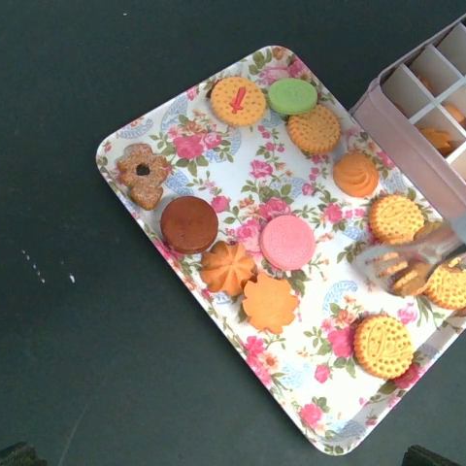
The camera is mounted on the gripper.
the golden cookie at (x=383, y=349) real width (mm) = 48
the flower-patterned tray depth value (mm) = 361
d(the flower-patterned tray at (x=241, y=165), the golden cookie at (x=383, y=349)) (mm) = 186
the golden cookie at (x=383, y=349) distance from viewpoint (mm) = 322
